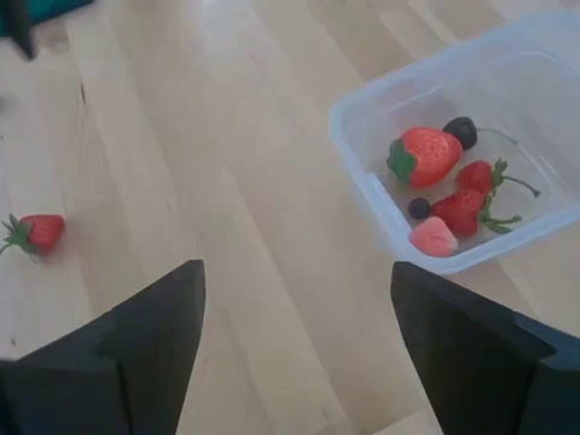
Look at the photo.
With the camera's rightward direction counted as positive, is the sideways correction the gripper needs to line up with the red strawberry at (36, 230) positive or negative?
Options: positive | negative
-> negative
Would the red strawberry at (36, 230) mostly fit inside a crop of the image's right half?
Options: yes | no
-> no
